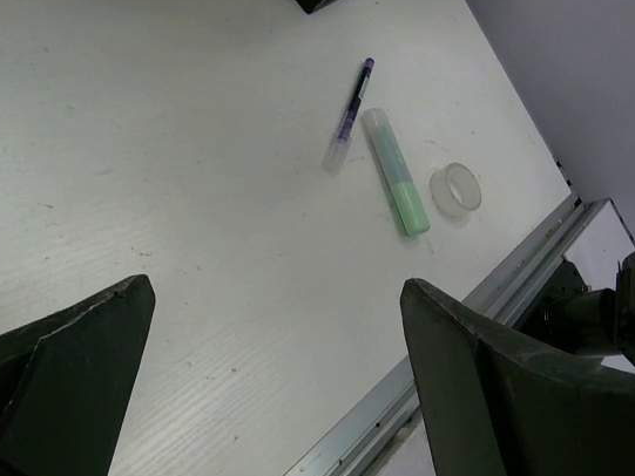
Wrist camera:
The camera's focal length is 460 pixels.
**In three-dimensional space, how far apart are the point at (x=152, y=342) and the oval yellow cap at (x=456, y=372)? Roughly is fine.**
I don't see the oval yellow cap anywhere in the frame.

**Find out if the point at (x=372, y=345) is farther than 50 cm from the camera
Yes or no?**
No.

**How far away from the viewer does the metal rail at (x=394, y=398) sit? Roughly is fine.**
Looks like 34 cm.

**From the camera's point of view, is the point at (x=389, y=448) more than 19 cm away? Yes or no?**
Yes.

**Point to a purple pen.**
(x=344, y=131)

